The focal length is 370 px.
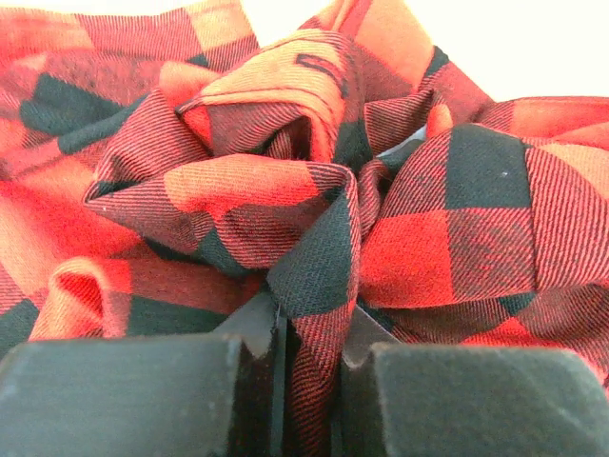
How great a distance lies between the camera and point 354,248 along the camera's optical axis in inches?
3.42

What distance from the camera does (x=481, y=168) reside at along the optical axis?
9.8cm

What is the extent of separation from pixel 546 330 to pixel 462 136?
0.06 m

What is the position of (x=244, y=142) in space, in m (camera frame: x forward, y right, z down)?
(0.104, -0.018, -0.025)

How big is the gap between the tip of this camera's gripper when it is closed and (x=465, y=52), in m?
0.12

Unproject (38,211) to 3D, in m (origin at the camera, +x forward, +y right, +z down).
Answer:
(0.118, -0.087, -0.006)

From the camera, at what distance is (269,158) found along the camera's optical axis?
0.10m

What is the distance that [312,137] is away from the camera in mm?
101

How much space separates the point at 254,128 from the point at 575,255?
0.09 metres

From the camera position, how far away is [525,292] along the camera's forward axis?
0.304 ft

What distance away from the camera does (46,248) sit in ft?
0.37

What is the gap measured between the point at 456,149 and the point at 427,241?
0.03 metres

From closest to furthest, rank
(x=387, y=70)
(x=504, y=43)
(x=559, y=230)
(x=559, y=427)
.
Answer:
(x=559, y=427) < (x=559, y=230) < (x=387, y=70) < (x=504, y=43)

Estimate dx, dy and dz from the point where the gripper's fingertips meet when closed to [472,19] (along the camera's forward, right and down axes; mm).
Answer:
(12, 72, -112)

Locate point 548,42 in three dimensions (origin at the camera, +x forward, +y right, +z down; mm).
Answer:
(166, 108, -86)

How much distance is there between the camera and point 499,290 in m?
0.09

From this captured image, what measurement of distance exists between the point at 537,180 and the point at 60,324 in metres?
0.13

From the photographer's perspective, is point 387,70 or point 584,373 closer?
point 584,373

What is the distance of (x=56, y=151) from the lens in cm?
12.4

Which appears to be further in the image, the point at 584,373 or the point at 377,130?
the point at 377,130

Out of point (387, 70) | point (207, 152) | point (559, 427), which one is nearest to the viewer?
point (559, 427)

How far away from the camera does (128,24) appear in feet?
0.45

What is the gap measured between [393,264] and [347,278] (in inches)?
0.86

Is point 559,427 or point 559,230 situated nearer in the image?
point 559,427

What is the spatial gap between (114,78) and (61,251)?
0.07m

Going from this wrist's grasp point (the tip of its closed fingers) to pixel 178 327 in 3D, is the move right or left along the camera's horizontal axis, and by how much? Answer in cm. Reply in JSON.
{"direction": "left", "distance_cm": 3.4}

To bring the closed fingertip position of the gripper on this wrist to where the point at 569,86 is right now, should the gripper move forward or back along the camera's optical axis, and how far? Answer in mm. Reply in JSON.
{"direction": "forward", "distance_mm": 19}
